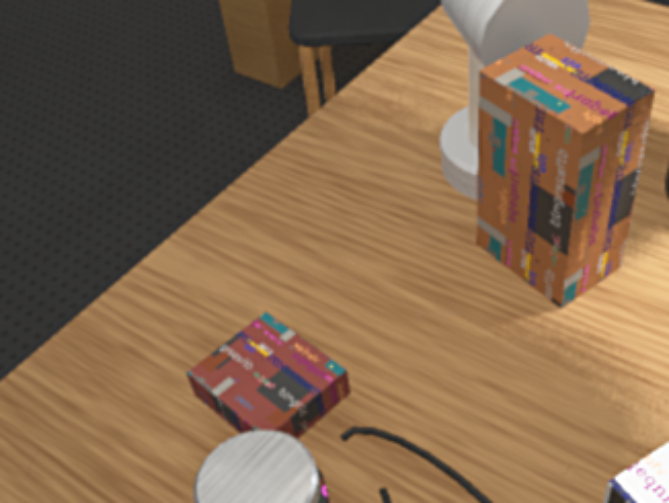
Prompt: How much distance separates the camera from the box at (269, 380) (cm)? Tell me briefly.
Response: Its depth is about 59.6 centimeters.

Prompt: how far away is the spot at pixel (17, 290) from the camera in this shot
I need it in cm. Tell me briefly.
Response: Estimated at 201.3 centimeters.

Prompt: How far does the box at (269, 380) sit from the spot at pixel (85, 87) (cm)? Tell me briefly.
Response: Looks like 216.1 centimeters.

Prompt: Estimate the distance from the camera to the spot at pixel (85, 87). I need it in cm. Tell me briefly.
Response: Around 258.2 centimeters.

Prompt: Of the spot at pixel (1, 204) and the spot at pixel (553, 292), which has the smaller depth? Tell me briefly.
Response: Going with the spot at pixel (553, 292).

